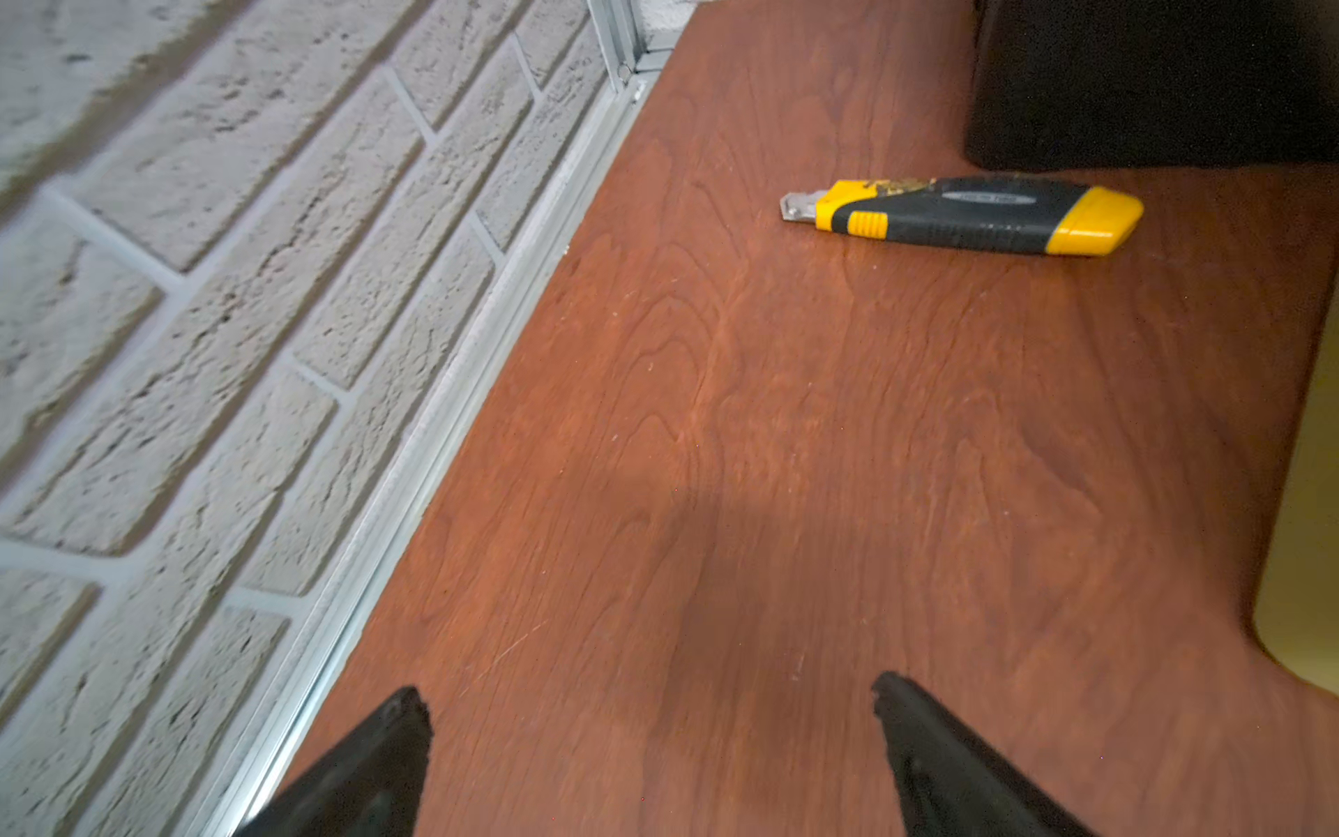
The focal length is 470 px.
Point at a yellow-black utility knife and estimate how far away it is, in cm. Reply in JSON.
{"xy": [964, 214], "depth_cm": 22.3}
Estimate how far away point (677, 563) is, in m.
0.205
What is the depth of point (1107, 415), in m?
0.186
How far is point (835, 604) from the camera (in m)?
0.182
